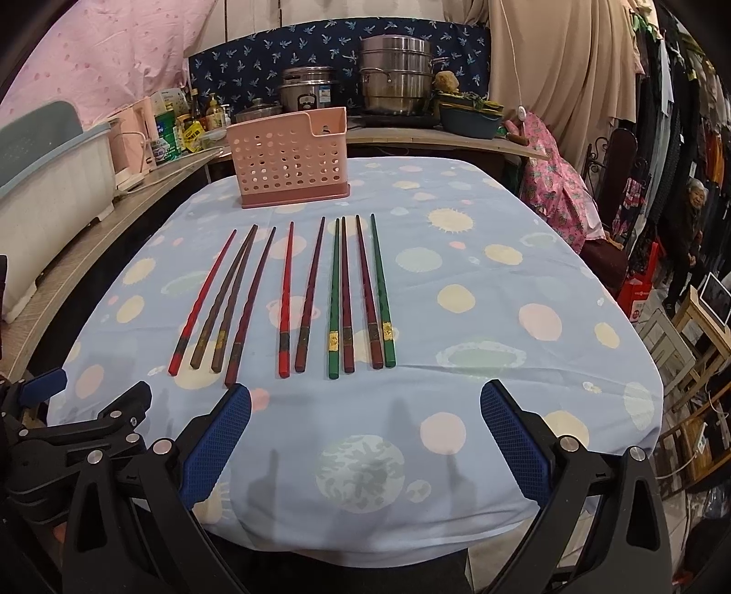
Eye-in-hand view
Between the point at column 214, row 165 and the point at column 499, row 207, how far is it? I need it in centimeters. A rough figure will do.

85 cm

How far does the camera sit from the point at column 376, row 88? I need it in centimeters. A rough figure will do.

77 cm

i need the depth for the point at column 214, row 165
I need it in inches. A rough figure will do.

29 in

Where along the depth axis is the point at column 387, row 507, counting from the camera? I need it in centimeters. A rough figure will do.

13 cm

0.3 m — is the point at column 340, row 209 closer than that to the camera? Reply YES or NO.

NO

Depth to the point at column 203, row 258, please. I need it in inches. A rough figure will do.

13 in

